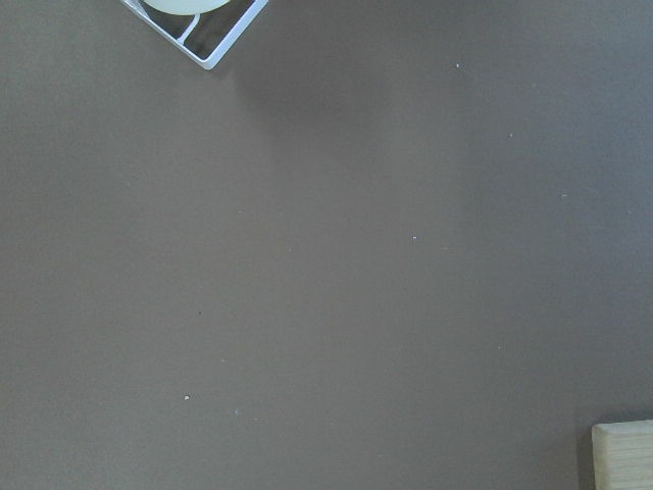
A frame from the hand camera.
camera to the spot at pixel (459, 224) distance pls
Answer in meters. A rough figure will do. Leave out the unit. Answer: 0.35
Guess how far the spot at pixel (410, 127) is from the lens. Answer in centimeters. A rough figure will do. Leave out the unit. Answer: 35
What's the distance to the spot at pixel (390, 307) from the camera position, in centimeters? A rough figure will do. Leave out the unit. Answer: 35
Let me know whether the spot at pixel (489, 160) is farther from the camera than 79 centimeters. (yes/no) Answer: no
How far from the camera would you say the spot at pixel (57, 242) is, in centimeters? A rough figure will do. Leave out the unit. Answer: 35
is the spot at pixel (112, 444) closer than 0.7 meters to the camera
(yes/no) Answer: yes
